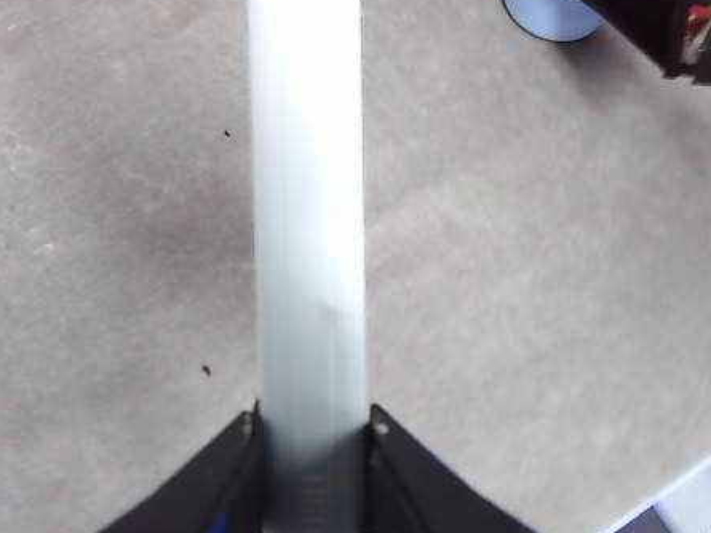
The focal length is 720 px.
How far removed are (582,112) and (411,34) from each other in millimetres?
100

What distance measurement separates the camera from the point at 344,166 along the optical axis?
4.53 inches

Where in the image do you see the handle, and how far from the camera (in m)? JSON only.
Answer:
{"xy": [305, 189], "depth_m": 0.114}

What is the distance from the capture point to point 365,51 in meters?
0.39

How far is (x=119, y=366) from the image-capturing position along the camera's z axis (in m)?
0.33

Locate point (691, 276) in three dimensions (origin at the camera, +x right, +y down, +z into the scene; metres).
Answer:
(0.166, 0.005, 0.372)

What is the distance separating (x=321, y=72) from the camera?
0.372 feet

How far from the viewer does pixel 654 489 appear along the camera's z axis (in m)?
0.34

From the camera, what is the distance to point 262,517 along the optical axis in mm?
119

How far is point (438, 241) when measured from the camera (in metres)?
0.36

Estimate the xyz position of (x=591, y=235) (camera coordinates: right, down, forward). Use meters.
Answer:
(0.118, -0.016, 0.373)

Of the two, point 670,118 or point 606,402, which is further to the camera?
point 670,118

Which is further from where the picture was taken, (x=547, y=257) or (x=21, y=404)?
(x=547, y=257)

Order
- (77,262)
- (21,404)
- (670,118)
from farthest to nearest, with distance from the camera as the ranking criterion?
1. (670,118)
2. (77,262)
3. (21,404)

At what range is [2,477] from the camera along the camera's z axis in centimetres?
30.4

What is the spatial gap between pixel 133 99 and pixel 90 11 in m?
0.06

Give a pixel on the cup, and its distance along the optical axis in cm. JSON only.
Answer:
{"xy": [555, 11], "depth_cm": 38.7}

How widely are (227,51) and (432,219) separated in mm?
140
